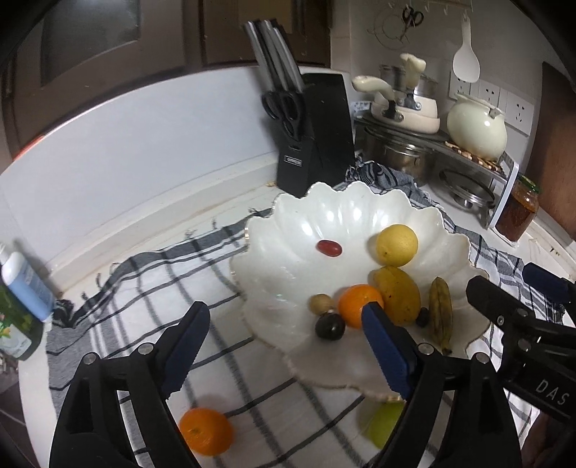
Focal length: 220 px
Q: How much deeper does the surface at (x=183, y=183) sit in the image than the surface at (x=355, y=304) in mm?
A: About 156 mm.
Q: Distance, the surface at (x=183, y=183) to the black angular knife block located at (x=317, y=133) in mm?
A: About 247 mm.
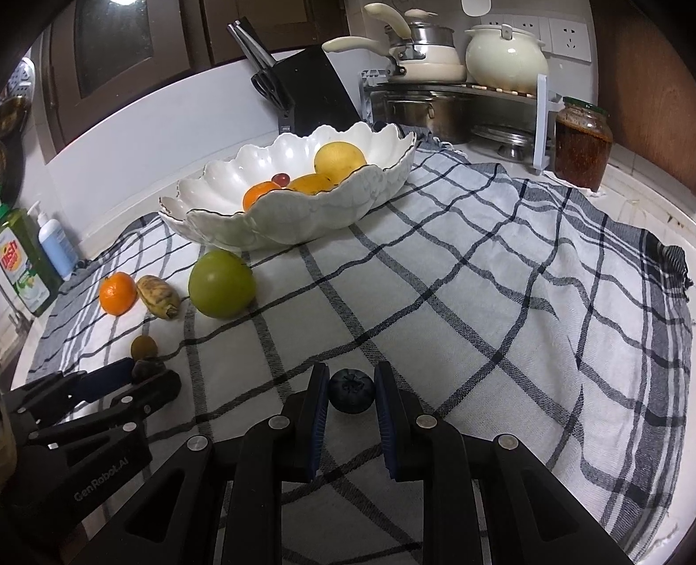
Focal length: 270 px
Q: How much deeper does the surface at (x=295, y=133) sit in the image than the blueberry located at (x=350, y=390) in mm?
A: About 336 mm.
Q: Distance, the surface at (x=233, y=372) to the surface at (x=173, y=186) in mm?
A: About 488 mm.
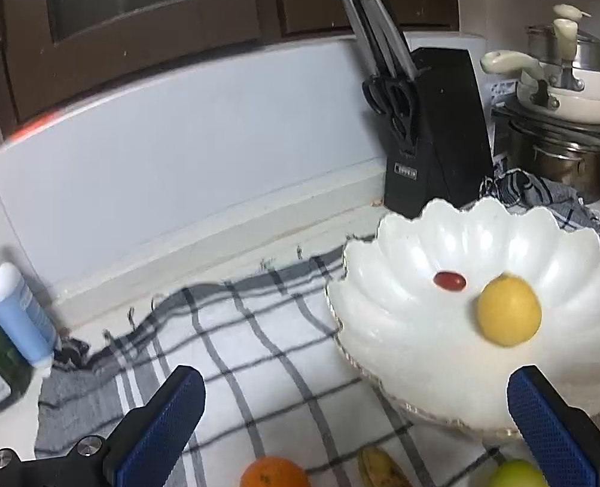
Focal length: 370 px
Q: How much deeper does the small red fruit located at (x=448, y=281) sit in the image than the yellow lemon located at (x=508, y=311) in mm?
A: About 87 mm.
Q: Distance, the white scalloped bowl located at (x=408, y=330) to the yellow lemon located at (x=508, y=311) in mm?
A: About 96 mm.
